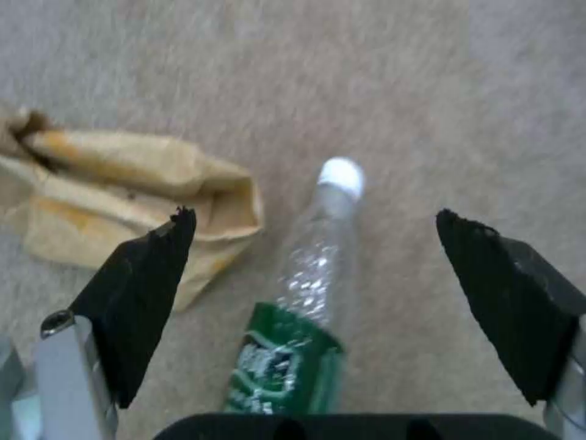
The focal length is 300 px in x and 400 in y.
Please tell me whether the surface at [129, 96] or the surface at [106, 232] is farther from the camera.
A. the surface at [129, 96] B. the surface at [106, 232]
A
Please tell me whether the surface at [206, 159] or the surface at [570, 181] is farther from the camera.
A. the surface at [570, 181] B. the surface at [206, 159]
A
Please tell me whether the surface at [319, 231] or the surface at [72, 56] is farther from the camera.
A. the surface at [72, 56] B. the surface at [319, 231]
A
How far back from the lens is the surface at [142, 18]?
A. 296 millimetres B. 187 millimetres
A
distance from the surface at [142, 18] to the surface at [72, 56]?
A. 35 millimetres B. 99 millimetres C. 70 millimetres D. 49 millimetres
C
